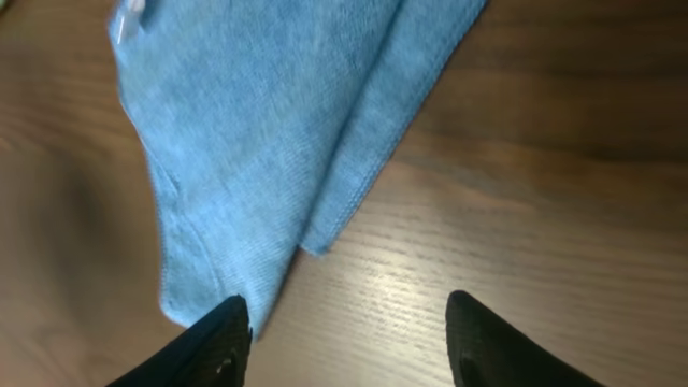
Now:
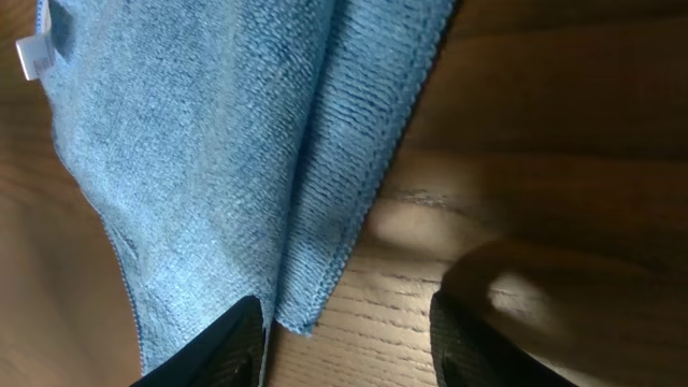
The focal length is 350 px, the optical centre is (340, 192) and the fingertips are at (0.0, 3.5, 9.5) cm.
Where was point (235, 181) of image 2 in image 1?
[302, 135]
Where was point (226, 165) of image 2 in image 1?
[297, 123]
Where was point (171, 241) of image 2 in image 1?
[226, 180]
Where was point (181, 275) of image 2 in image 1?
[224, 209]
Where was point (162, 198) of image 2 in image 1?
[222, 148]
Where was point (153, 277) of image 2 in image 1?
[196, 212]
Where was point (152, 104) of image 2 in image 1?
[234, 77]
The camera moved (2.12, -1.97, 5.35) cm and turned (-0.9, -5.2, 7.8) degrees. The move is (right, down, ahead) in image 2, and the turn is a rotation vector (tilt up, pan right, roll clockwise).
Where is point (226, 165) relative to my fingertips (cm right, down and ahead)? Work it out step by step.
In image 1: (297, 123)
Lens distortion: small
Corrected for the turn = (297, 123) rotated by (0.9, 5.2, -7.8) degrees = (320, 122)
Parallax in x = 320 - 226 = 94 px
Pixels from centre = 320 - 340 = -20 px
Depth = (focal length * move right - pixels from centre * move ahead) / parallax = (350 * 2.12 - (-20) * 5.35) / 94 = (742 - (-107)) / 94 = 849 / 94 = 9.0 cm
Right of the camera = (x - centre x) * depth / focal length = (226 - 340) * 9.0 / 350 = -2.9 cm
Down from the camera = (y - centre y) * depth / focal length = (165 - 192) * 9.0 / 350 = -0.7 cm
From the fingertips = (right, down, depth) - fingertips = (-2.9, -0.7, 9.0) - (0.0, 3.5, 9.5) = (-2.9, -4.2, -0.5) cm
Between the fingers? no
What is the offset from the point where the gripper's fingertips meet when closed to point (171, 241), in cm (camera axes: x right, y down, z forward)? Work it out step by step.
In image 1: (226, 180)
Lens distortion: small
Corrected for the turn = (226, 180) rotated by (0.9, 5.2, -7.8) degrees = (259, 188)
Parallax in x = 259 - 171 = 88 px
Pixels from centre = 259 - 340 = -81 px
Depth = (focal length * move right - pixels from centre * move ahead) / parallax = (350 * 2.12 - (-81) * 5.35) / 88 = (742 - (-433.35)) / 88 = 1175.35 / 88 = 13.4 cm
Right of the camera = (x - centre x) * depth / focal length = (171 - 340) * 13.4 / 350 = -6.5 cm
Down from the camera = (y - centre y) * depth / focal length = (241 - 192) * 13.4 / 350 = 1.9 cm
From the fingertips = (right, down, depth) - fingertips = (-6.5, 1.9, 13.4) - (0.0, 3.5, 9.5) = (-6.5, -1.6, 3.9) cm
Between the fingers? no
